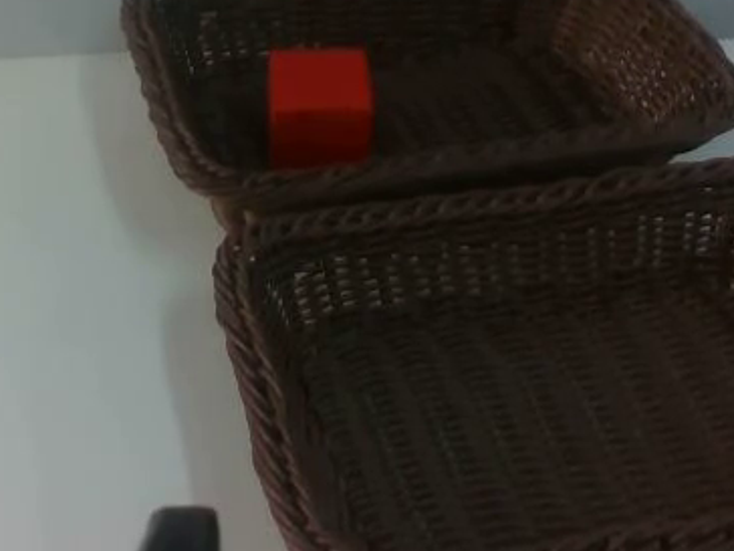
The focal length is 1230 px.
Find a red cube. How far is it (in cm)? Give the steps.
Location: (321, 87)
Endpoints: (269, 108), (372, 108)
Span in pixels = 372 - 269 = 103 px
True span ~ 5.0 cm
Depth = focal length * true span / span in pixels = 1230 * 5.0 / 103 = 59.7 cm
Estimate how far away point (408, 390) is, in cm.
54.1
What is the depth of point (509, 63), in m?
0.72
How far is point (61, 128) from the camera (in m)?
0.70
